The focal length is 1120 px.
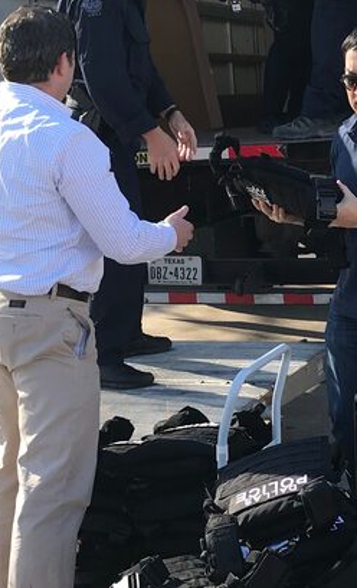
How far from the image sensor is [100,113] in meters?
4.26

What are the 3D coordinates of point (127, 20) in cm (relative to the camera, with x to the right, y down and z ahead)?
(-20, -104, 430)

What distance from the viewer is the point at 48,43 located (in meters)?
2.87

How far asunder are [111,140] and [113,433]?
135cm

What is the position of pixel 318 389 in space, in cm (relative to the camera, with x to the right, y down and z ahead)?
(74, 51, 587)

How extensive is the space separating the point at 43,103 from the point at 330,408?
152 centimetres

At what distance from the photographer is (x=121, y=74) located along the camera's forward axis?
4.20 meters

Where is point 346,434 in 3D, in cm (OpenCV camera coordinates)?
(55, 46, 365)

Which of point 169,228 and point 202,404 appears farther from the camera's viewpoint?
point 202,404

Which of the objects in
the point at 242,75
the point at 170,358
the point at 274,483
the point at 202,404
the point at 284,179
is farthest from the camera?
the point at 242,75

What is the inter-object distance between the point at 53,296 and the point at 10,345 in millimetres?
167

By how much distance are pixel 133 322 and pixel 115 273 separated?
21 centimetres

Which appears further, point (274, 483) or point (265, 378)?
point (265, 378)

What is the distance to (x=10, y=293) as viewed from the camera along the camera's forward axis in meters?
2.87

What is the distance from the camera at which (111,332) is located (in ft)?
14.4

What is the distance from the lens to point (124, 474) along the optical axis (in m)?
3.26

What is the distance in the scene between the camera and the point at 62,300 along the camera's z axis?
114 inches

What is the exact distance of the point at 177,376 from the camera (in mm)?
4421

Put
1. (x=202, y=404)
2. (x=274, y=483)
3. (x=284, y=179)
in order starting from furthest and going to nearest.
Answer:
1. (x=202, y=404)
2. (x=284, y=179)
3. (x=274, y=483)

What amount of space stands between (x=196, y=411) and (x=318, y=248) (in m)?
0.68

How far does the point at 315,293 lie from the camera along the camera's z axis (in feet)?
17.2

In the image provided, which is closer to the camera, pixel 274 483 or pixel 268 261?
pixel 274 483

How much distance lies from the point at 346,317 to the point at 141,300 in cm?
117
